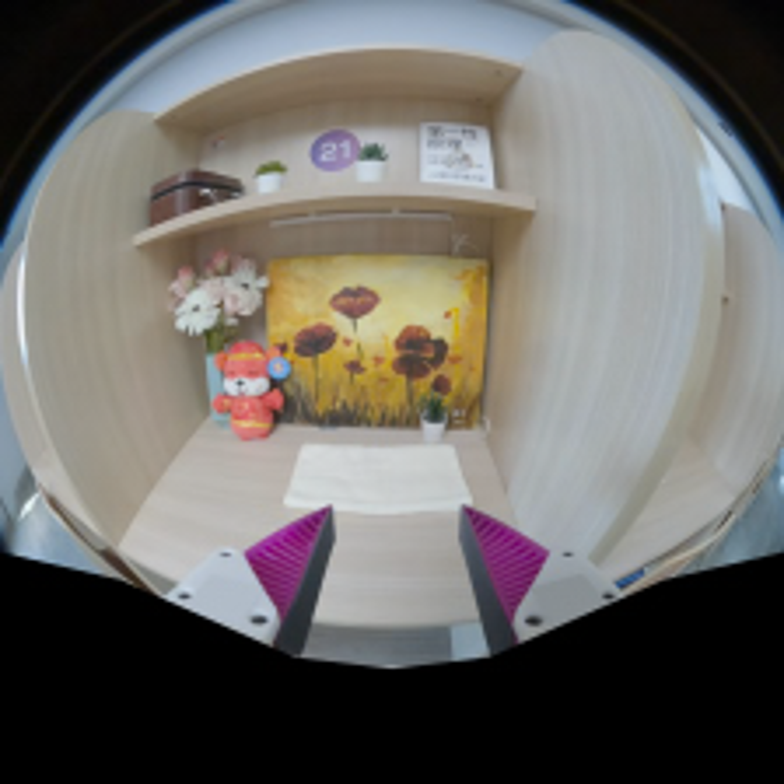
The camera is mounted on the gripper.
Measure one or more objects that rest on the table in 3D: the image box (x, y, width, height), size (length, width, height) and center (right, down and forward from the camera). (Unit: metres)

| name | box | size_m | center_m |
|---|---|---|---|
| cream cloth | [284, 444, 188, 70] | [0.329, 0.163, 0.017] | [-0.030, 0.160, 0.568] |

